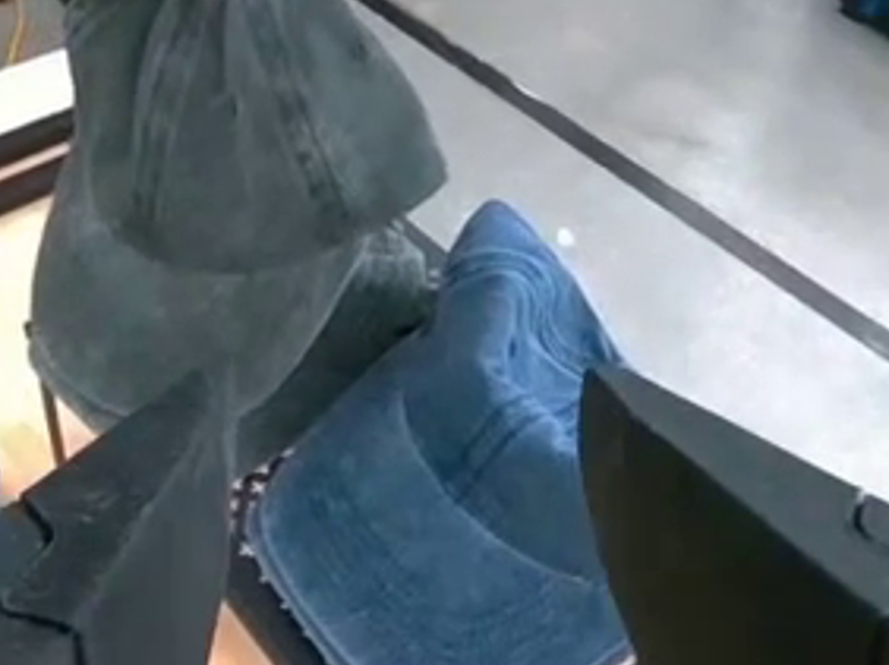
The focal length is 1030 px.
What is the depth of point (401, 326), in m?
0.50
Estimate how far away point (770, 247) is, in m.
2.06
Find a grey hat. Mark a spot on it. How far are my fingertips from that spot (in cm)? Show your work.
Where the fingertips would meet: pixel (424, 407), depth ~ 10.9 cm
Grey hat: pixel (253, 130), depth ~ 40.9 cm
Forward = object depth - fingertip depth = 40.9 - 10.9 = 30.0 cm
Right of the fingertips ~ -3.9 cm
Down from the fingertips ~ -5.9 cm
Distance = sqrt(forward**2 + right**2 + down**2) = sqrt(30.0**2 + (-3.9)**2 + (-5.9)**2) = 30.8 cm
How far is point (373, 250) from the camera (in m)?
0.52
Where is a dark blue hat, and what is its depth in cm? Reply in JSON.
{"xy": [420, 527], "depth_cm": 40.9}
